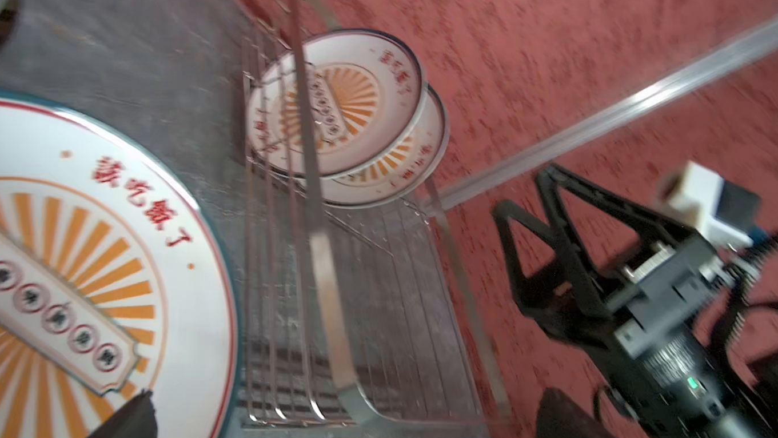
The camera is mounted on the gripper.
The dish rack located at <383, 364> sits thirty-nine centimetres from the gripper's fingertips.
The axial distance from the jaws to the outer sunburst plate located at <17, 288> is seven centimetres.
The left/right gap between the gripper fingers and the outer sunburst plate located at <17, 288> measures fourteen centimetres left.
